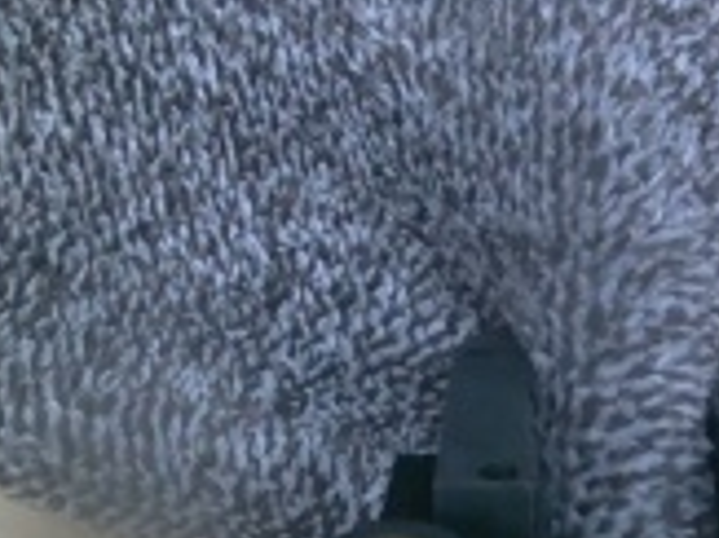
camera to the spot at <469, 504> distance pls
[centimeters] Roughly is fine. Return JSON.
Answer:
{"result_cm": 7}
Find which of the spot at <77, 94> and the spot at <469, 500> lies farther from the camera. Return JSON.
Answer:
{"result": "spot at <77, 94>"}
How far does the spot at <77, 94> sit from the spot at <469, 504>, in centimeters? Roughly is fine. Return JSON.
Answer:
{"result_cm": 6}
From the spot at <408, 37>, how far is the spot at <690, 213>, in centimeters? Roughly is fine. Return JSON.
Answer:
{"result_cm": 4}
the depth at the spot at <690, 213>, in centimeters? Roughly is fine. Return JSON.
Answer:
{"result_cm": 9}
Report the depth value at the spot at <408, 37>. [centimeters] Roughly is fine. Return JSON.
Answer:
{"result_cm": 11}
So how far is the spot at <540, 346> from the spot at <513, 169>, in centimeters? Roughly is fine. Return JSON.
Answer:
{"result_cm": 2}
Can you tell how far the spot at <513, 169> is from the camera, in centimeters? Roughly is fine. Return JSON.
Answer:
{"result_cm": 10}
